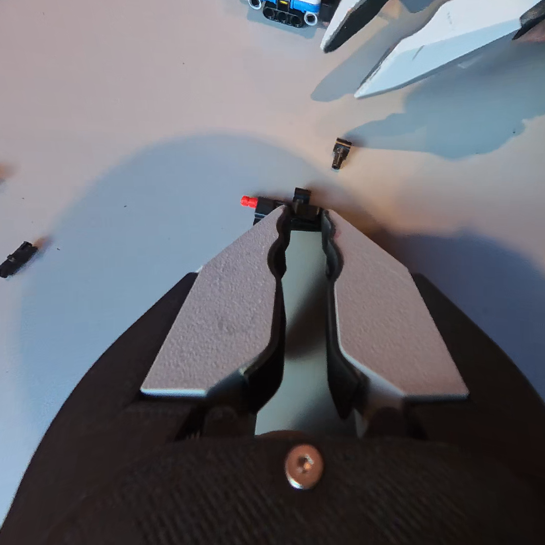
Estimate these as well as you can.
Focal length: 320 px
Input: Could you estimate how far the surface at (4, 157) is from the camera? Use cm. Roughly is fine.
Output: 16
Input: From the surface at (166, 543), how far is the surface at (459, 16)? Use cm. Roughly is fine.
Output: 17
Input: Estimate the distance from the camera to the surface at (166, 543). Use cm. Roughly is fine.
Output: 5
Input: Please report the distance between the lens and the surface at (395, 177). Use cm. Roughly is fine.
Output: 16
